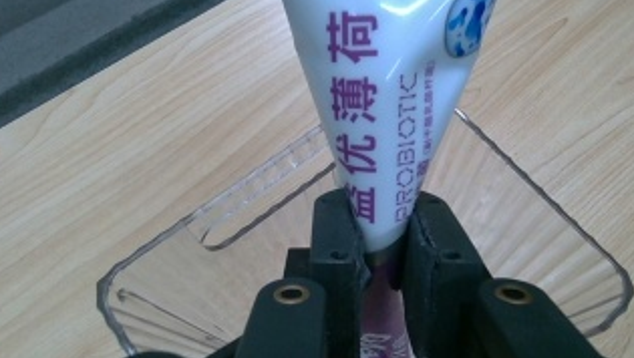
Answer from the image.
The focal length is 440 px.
What's the camera's distance to pixel (395, 278)? Answer in a sentence.
Answer: In camera coordinates, pixel (395, 278) has a depth of 9.4 centimetres.
Check whether the camera can see a white toothpaste tube. Return a boolean.
Answer: true
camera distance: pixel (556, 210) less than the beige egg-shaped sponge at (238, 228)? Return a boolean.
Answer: There isn't a beige egg-shaped sponge in this view.
